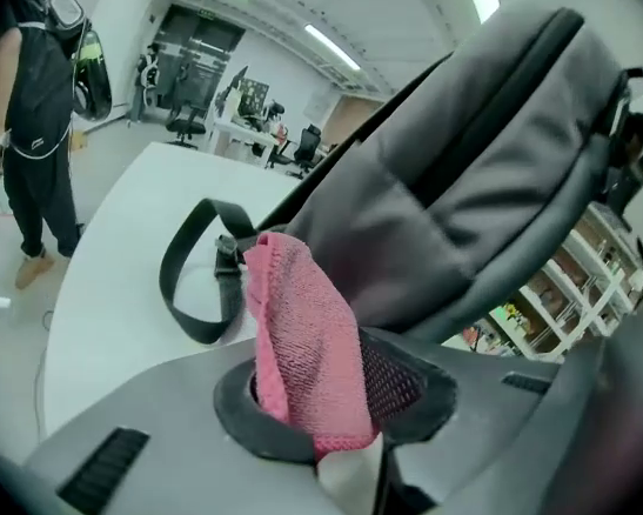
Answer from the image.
Distance between the spot at pixel <262, 186> and the strap at <192, 283> please
390 millimeters.

What's the distance from my viewpoint to the strap at <192, 283>?
171 millimeters.

camera to the spot at pixel <262, 186> distance pls
480 millimeters.

distance the spot at pixel <239, 182> and the spot at pixel <221, 155>
2394 millimeters.

What's the camera depth reading for the spot at pixel <198, 118>?
2887 millimeters.

How far into the scene is the spot at pixel <189, 329>, counting from the camera?
141 millimeters.

